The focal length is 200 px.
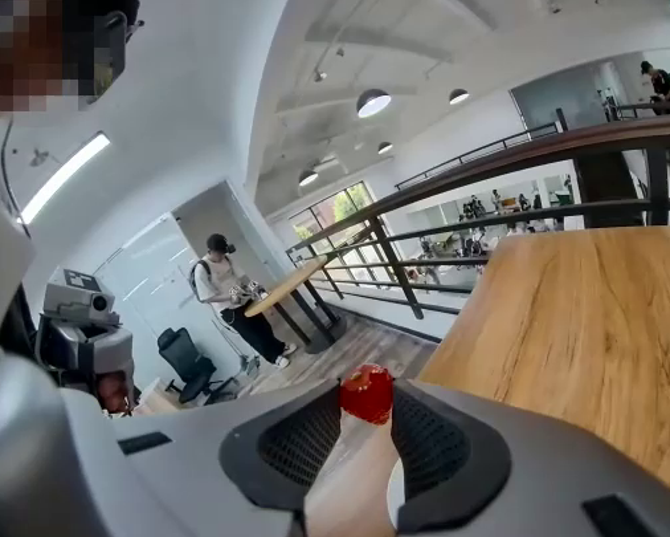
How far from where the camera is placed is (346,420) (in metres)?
0.926

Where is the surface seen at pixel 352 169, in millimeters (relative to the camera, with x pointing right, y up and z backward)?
(392, 2495, -4791)

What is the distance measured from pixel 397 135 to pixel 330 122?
6.598ft

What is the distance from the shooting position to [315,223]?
527.7 centimetres

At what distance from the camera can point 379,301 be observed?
168.5cm

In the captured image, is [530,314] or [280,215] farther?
[280,215]

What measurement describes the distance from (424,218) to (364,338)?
547.5 centimetres

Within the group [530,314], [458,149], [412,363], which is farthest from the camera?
[458,149]

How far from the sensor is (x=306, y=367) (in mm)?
1583

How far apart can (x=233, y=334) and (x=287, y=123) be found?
3.262m

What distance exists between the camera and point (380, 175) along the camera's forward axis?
18.608 ft

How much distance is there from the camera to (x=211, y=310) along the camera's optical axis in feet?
6.768

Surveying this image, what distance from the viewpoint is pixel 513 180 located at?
9.984 feet

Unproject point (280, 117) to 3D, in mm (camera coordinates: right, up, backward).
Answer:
(-897, 2289, -2711)

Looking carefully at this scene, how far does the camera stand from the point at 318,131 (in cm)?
373.4

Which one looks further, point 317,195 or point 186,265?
point 317,195

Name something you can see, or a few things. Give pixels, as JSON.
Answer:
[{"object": "strawberry", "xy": [368, 394]}]

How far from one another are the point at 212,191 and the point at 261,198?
6.989 feet
